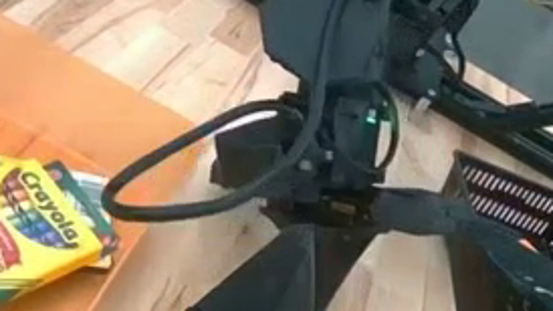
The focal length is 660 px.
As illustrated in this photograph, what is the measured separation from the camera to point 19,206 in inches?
14.17

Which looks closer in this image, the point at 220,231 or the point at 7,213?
the point at 7,213

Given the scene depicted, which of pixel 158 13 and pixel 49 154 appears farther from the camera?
pixel 158 13

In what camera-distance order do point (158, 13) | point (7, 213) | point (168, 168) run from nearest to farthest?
point (7, 213) < point (168, 168) < point (158, 13)

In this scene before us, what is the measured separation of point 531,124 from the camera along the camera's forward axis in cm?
71.0

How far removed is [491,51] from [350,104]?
2.95 m

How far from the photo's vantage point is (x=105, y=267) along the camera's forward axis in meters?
0.37

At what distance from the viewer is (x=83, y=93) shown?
0.43 meters

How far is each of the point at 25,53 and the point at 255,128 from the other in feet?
0.54

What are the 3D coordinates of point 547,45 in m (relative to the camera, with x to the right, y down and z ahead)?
(1.528, -0.618, 3.536)

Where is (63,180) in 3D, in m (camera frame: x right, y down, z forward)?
(-0.124, 0.015, 0.397)

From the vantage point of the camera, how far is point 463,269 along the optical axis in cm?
9.8

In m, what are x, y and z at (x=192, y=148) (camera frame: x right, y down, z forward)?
(-0.053, -0.005, 0.430)

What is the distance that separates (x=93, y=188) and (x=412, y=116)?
39.4 cm

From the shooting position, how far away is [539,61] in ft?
10.80

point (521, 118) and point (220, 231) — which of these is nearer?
point (220, 231)

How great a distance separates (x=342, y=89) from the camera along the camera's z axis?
13.75 inches

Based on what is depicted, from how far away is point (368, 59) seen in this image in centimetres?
33.0

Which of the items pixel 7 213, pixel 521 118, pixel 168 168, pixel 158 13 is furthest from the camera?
pixel 521 118

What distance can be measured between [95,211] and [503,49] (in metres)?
3.11

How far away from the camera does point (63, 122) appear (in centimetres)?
44.3

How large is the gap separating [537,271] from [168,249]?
1.194ft

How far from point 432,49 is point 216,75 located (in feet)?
0.87
